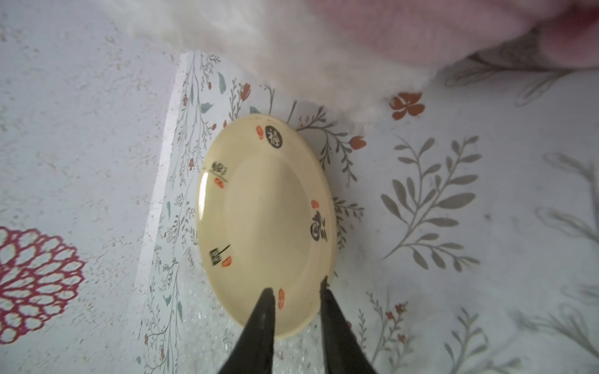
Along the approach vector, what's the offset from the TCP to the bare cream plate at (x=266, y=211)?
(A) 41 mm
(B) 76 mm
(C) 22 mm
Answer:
B
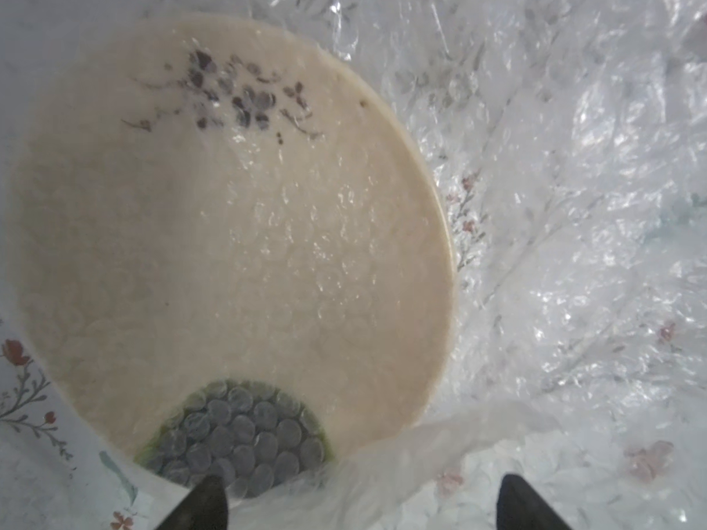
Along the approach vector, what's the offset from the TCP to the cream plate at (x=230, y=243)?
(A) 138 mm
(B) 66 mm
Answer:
B
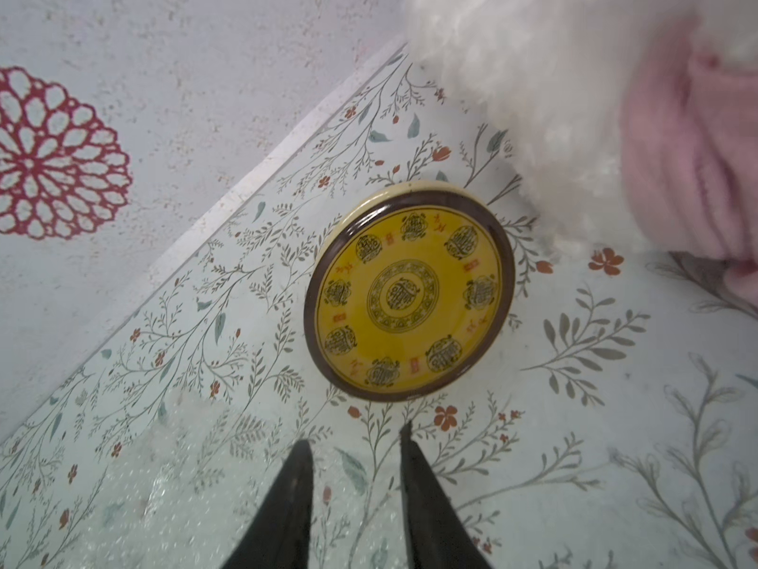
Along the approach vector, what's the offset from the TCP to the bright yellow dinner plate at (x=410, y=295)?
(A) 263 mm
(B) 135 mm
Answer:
B
